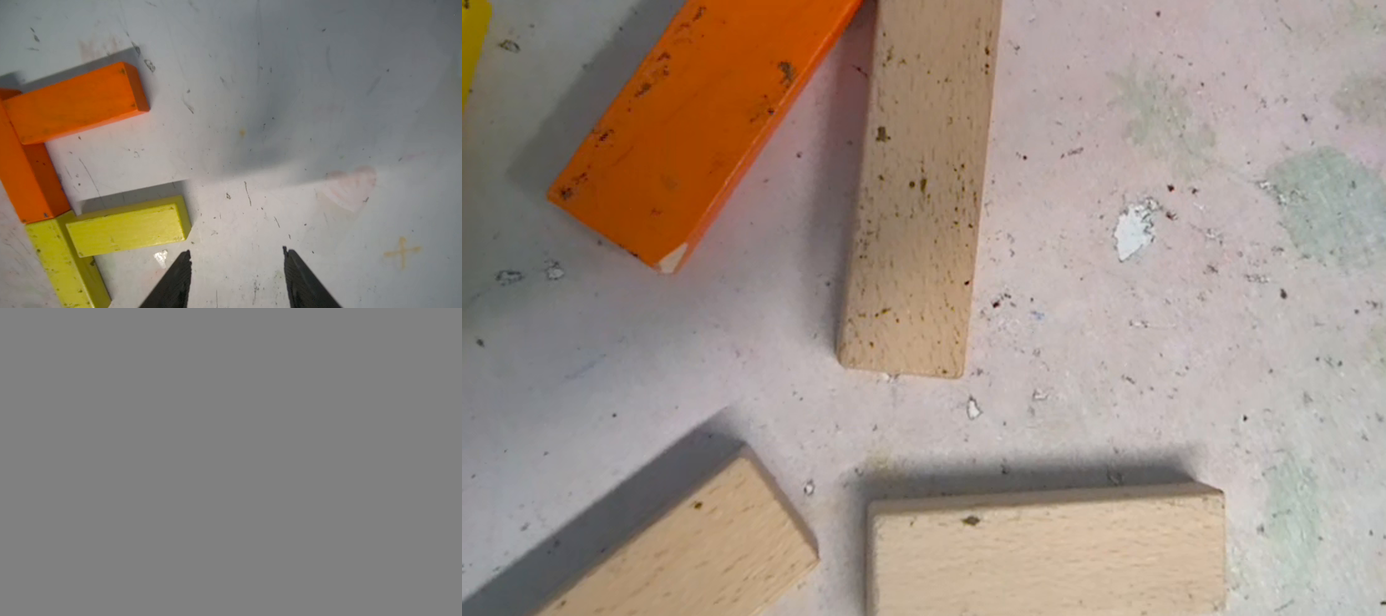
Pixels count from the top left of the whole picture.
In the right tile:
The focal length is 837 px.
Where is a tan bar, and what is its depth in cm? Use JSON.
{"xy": [1046, 563], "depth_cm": 20.1}
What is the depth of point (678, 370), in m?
0.19
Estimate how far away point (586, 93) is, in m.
0.19
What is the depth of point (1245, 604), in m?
0.23
